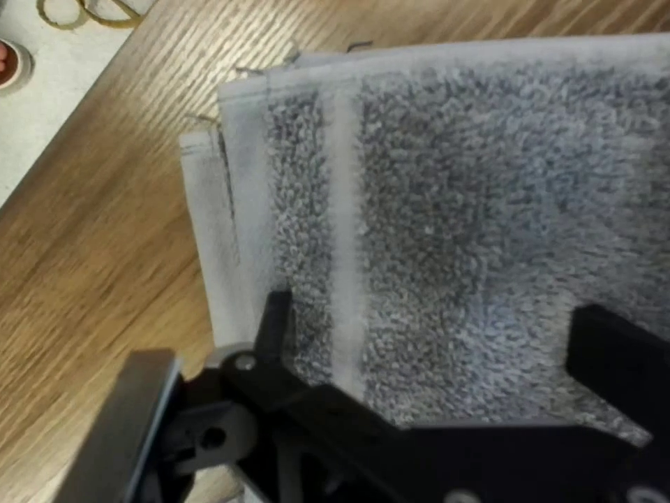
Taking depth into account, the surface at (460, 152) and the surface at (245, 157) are sixty-one millimetres apart.
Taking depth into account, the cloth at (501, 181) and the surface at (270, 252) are seventy millimetres apart.
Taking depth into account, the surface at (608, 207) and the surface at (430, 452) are ninety-seven millimetres apart.
